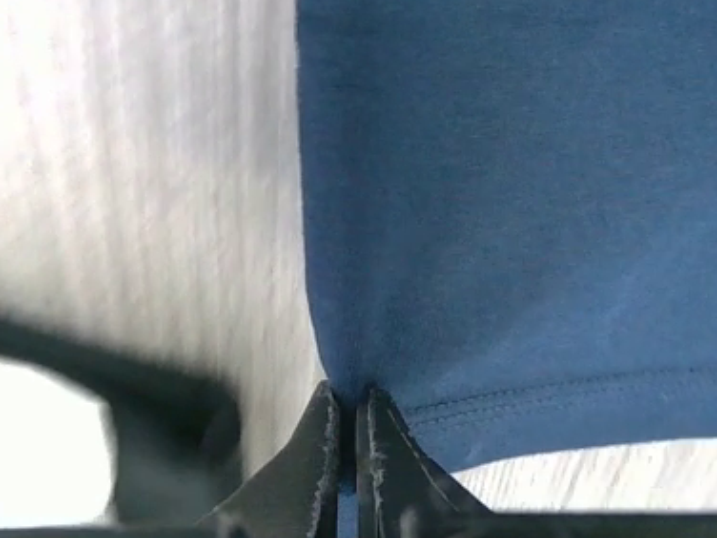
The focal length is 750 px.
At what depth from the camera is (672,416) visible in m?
0.205

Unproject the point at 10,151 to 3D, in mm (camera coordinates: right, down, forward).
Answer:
(-98, -33, 213)

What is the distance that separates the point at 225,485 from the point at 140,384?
1.69 inches

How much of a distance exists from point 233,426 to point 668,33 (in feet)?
0.523

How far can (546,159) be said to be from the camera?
0.579ft

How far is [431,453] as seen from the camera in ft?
0.710

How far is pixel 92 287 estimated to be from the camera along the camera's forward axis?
9.17 inches

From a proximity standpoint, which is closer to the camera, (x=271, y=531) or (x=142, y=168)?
(x=271, y=531)

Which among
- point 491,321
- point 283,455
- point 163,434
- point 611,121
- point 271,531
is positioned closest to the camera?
point 271,531

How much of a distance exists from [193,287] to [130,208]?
2.9 centimetres

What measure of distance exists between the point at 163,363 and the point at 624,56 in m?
0.163

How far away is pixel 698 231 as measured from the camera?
178mm

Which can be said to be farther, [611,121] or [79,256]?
[79,256]

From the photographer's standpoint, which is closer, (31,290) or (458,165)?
(458,165)

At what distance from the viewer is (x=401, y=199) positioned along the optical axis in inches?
7.39

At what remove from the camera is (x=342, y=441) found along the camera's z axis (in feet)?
0.375

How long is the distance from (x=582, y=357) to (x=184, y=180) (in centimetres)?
11.8

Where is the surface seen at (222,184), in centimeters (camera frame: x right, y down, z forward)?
(-3.6, -2.2, 20.2)

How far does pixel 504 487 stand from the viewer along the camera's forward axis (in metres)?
0.236

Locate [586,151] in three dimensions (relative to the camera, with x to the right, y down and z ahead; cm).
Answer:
(5.3, -2.7, 17.4)

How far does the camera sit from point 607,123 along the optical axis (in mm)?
170

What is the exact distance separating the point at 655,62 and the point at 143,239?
0.468 ft

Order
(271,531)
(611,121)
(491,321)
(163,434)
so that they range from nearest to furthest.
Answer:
1. (271,531)
2. (611,121)
3. (491,321)
4. (163,434)
